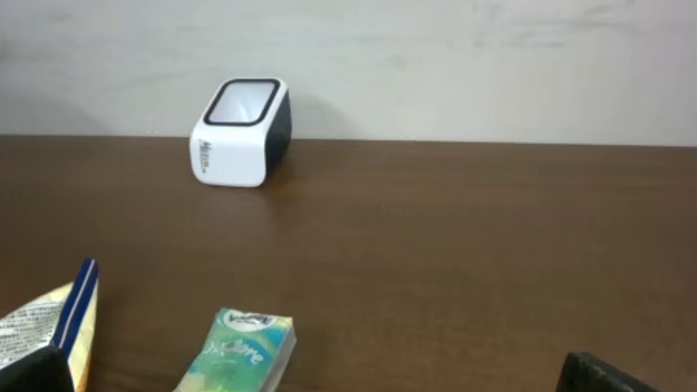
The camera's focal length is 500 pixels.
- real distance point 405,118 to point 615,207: 25.3 cm
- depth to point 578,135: 59.2 cm
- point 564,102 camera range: 57.7 cm
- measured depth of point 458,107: 60.4 cm
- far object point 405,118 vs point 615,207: point 405,118
